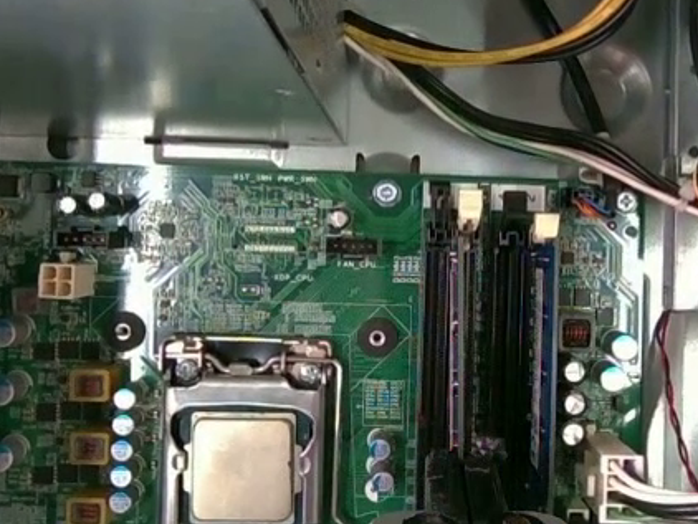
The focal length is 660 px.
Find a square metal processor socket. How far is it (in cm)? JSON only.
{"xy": [242, 453], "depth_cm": 18.8}
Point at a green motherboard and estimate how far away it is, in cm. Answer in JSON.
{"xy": [62, 291], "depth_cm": 18.2}
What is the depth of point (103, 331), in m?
0.19
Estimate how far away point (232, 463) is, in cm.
18.8
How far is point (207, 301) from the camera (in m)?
0.19
